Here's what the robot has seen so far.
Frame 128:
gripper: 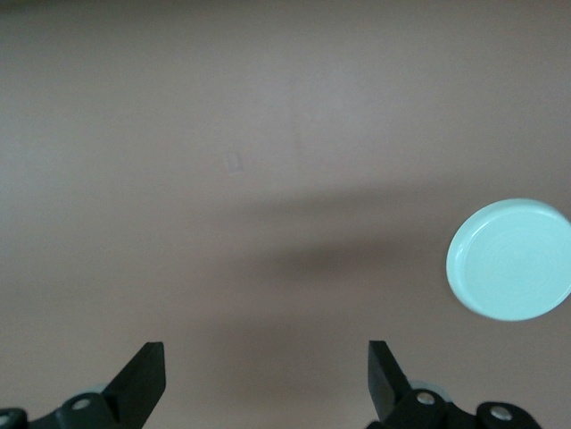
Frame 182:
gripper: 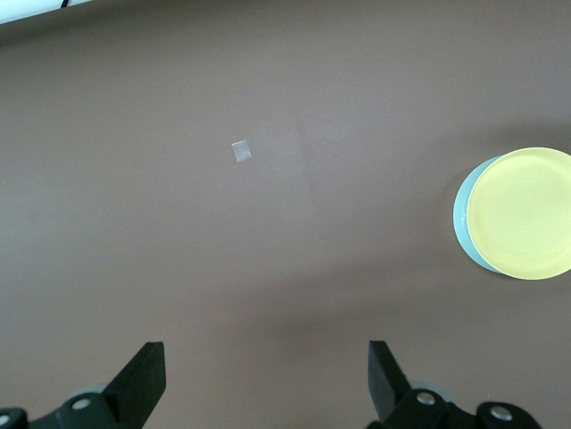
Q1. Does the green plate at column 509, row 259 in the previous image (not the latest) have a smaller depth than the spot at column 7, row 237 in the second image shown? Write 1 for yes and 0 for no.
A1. 1

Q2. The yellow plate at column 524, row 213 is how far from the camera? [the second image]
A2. 49.9 centimeters

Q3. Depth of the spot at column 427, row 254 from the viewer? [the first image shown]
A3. 50.6 centimeters

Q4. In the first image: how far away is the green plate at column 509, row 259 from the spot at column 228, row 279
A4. 40.8 centimeters

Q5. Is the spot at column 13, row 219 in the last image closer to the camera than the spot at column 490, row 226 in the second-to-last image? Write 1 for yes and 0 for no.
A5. 0

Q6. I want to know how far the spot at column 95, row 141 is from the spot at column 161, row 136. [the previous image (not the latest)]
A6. 10.3 centimeters

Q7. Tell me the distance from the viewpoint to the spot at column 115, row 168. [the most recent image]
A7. 54.5 centimeters

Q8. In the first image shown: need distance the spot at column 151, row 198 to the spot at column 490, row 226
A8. 48.9 centimeters

